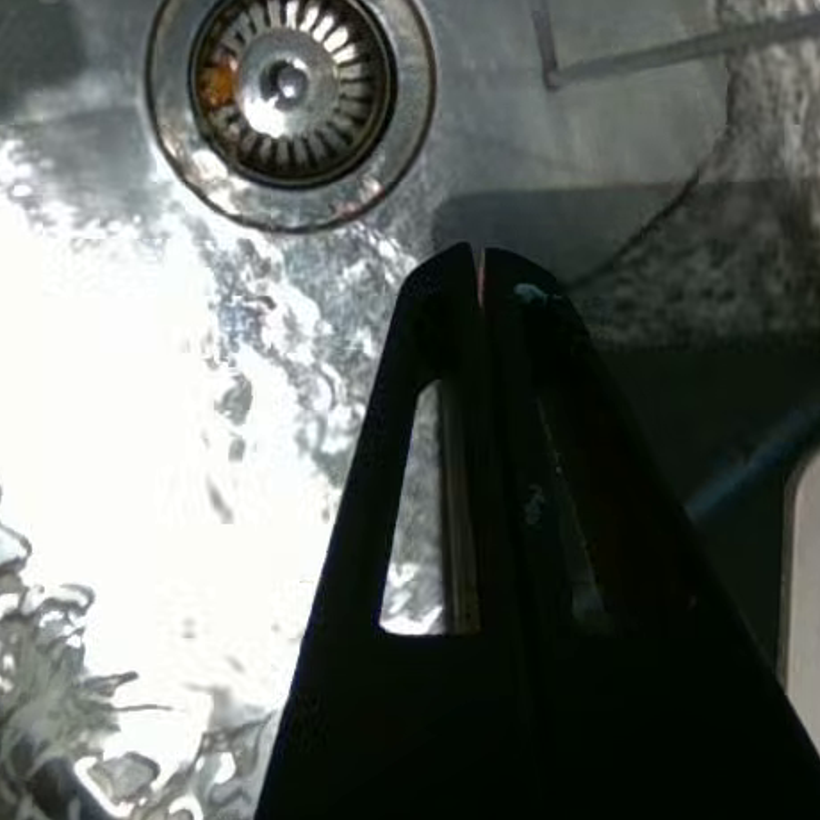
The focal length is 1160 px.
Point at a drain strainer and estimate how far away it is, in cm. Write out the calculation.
Location: (286, 49)
Edge pixels: (148, 79), (432, 79)
Apparent size = 432 - 148 = 284 px
Physical size ≈ 11.5 cm
Distance = focal length × physical size / apparent size = 1160 × 11.5 / 284 = 47.0 cm
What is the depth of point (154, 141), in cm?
44.3
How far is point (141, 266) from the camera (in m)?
0.449
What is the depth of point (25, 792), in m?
0.449
